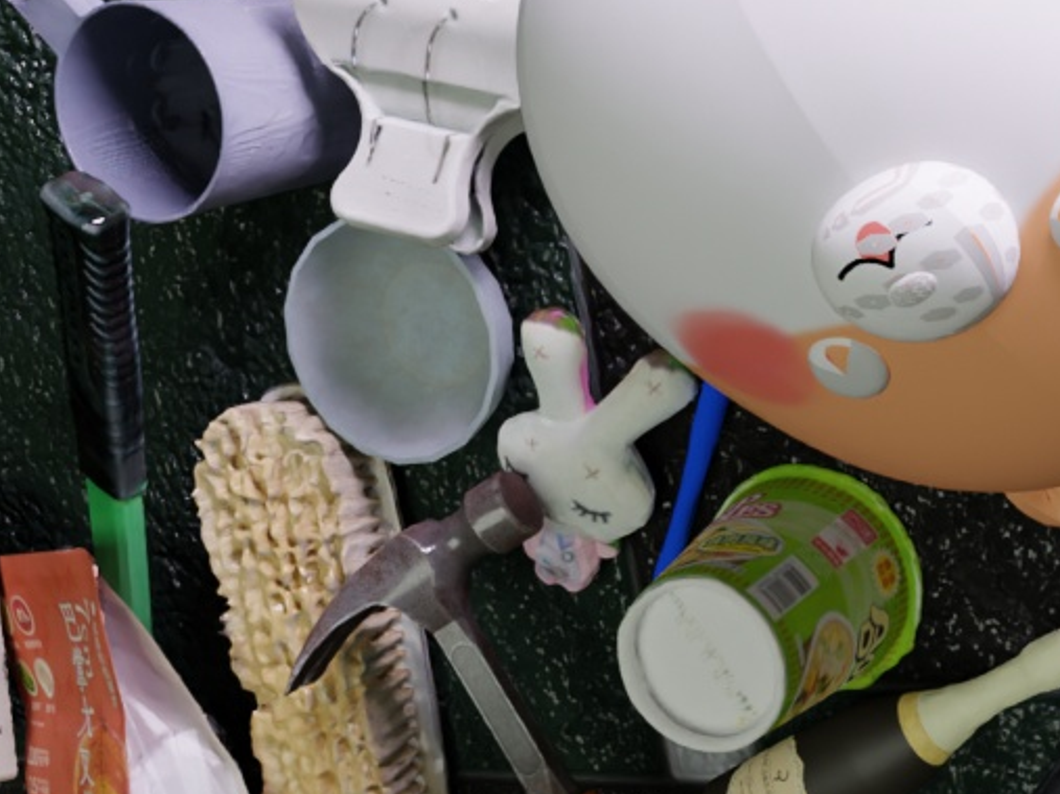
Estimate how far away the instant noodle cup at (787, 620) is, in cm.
75.1
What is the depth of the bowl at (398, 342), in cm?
81.6
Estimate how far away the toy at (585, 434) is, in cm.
80.3
